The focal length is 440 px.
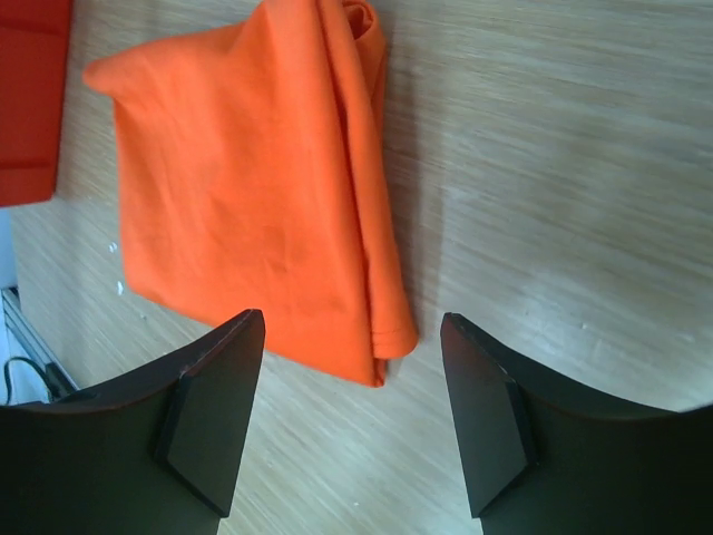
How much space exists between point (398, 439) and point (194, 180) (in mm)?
197

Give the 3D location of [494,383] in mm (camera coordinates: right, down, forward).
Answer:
(29, 25, 93)

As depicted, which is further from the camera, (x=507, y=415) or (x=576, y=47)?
(x=576, y=47)

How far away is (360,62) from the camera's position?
0.605ft

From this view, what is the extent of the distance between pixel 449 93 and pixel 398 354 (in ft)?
0.405

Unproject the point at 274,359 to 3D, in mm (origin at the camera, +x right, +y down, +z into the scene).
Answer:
(-59, 65, 306)

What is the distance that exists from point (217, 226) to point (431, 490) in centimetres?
19.3

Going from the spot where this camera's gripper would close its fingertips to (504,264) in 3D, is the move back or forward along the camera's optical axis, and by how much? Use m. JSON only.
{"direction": "forward", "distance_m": 0.040}

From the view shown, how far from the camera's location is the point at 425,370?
0.227 m

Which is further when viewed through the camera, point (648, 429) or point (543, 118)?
point (543, 118)

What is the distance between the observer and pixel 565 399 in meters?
0.074

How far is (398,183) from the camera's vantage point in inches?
8.46

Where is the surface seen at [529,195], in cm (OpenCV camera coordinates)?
(7.0, -2.9, 17.7)

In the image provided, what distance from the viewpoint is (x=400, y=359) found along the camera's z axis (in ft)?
0.774

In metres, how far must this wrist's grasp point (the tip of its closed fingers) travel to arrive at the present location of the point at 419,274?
0.077

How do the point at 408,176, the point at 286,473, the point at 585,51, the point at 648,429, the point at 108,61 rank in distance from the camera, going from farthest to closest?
1. the point at 286,473
2. the point at 108,61
3. the point at 408,176
4. the point at 585,51
5. the point at 648,429

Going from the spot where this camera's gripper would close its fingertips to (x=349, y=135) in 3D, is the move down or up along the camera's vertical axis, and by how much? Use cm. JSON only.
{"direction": "up", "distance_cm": 7.6}

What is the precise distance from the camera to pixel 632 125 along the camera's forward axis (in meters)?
0.150

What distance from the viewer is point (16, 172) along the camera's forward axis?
1.460 ft

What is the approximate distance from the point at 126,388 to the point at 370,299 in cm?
14.1

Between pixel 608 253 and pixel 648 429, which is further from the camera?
pixel 608 253

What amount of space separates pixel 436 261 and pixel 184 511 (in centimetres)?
15.2

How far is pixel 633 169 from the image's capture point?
0.501 ft

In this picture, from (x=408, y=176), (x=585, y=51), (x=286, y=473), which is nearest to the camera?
(x=585, y=51)

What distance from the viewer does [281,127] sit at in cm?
21.8

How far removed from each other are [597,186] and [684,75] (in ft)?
0.137

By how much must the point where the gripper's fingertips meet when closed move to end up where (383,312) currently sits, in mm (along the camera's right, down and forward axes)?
(15, 4, 60)
